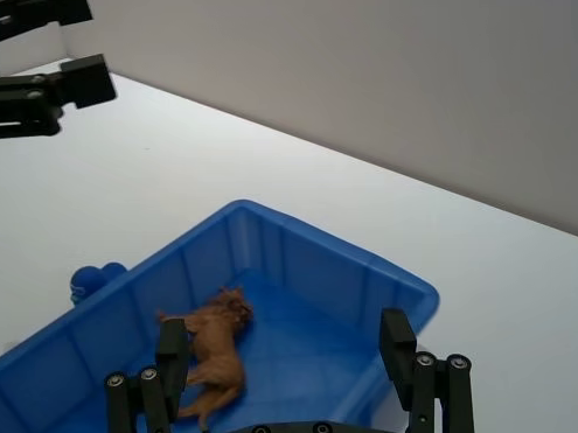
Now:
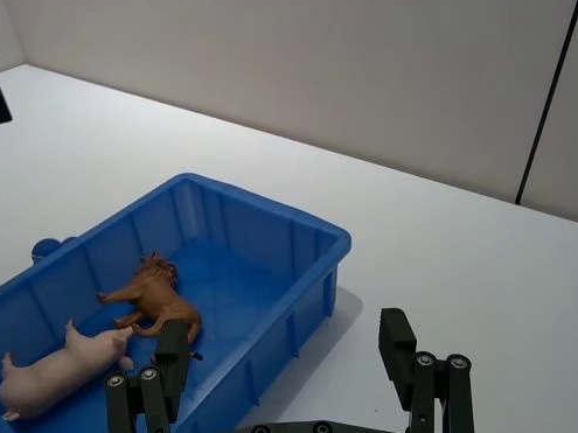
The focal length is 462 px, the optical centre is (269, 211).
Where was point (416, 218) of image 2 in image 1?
[496, 259]
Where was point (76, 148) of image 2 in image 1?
[118, 154]
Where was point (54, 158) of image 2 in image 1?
[94, 164]
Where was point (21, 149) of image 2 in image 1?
[61, 153]
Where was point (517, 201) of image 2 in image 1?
out of view
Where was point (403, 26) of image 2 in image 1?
[494, 39]
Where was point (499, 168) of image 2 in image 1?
out of view
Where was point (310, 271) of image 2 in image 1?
hidden
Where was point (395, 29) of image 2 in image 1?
[483, 43]
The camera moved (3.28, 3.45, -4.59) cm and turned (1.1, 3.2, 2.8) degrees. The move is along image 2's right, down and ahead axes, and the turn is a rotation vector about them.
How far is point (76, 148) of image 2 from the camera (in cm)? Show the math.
Match in image 1: (118, 154)
Lens distortion: small
Without the rotation = (118, 154) rotated by (-1.1, -3.2, -2.8) degrees = (87, 170)
Disparity in y = 170 - 148 = 22 px
Pixels from centre = 170 - 211 = -41 px
Depth = (focal length * move down - pixels from centre * move ahead) / disparity = (462 * 3.45 - (-41) * (-4.59)) / 22 = (1593.9 - 188.19) / 22 = 1405.71 / 22 = 63.9 cm
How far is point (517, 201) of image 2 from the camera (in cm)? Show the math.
Match in image 1: out of view, so can't triangulate
Depth: about 48.1 cm
